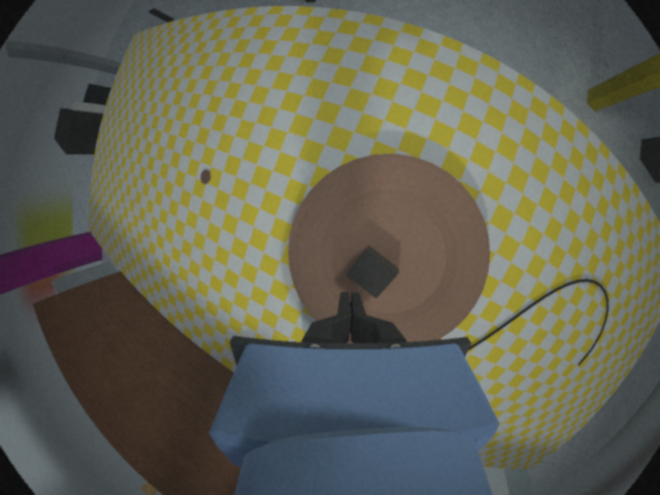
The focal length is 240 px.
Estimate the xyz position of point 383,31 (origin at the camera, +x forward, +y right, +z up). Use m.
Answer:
(0.195, 0.062, 0.254)

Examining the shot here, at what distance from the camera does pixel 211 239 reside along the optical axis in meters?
0.31

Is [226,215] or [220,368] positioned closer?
[226,215]

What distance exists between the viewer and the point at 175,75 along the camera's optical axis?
0.28m

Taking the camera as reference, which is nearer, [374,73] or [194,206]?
[374,73]

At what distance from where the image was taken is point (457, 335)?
247mm

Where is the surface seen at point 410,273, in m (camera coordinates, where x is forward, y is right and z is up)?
(0.245, 0.087, -0.028)

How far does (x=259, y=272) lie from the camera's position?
0.30 m

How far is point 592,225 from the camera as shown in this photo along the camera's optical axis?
16.8 centimetres

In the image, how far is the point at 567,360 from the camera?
8.00 inches

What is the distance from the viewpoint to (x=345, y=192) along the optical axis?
239 mm

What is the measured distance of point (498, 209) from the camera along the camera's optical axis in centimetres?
20.8

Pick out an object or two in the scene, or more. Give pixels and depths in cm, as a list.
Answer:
- block (372, 272): 23.7 cm
- coin (205, 176): 29.2 cm
- plate (403, 231): 23.8 cm

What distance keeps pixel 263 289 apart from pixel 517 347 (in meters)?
0.35

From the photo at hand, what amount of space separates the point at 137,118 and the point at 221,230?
33.5 cm

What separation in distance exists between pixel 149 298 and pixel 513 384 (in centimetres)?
67.8

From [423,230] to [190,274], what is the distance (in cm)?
34.5
